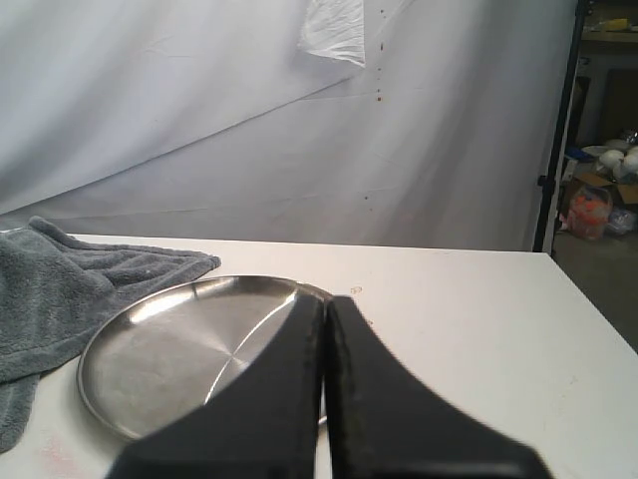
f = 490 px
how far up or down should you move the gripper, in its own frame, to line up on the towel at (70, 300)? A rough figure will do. Move the gripper 169 millimeters down.
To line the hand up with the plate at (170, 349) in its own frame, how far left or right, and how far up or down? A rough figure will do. It's 140 millimeters to the left and 208 millimeters down in the gripper's frame.
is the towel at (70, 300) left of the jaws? Yes
